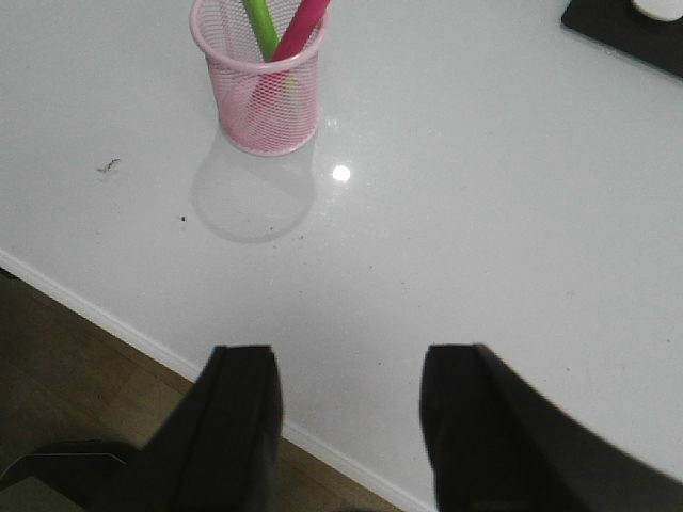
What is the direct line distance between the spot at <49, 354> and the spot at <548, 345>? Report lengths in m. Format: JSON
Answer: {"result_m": 1.059}
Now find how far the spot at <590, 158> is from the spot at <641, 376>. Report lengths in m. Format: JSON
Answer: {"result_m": 0.176}
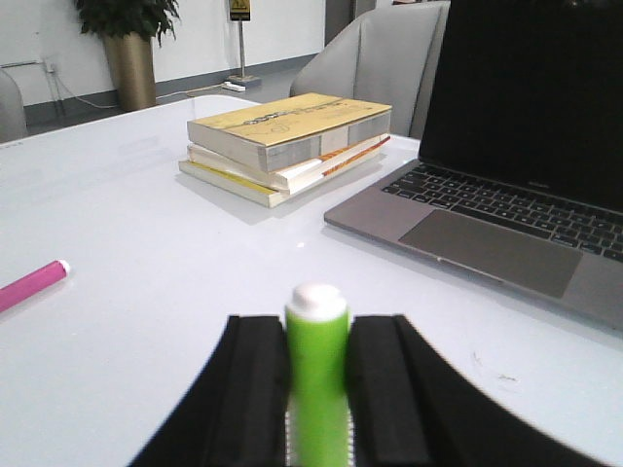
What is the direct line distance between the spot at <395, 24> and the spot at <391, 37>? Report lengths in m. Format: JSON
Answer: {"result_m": 0.025}
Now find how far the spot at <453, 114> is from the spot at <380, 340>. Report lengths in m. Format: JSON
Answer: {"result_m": 0.522}
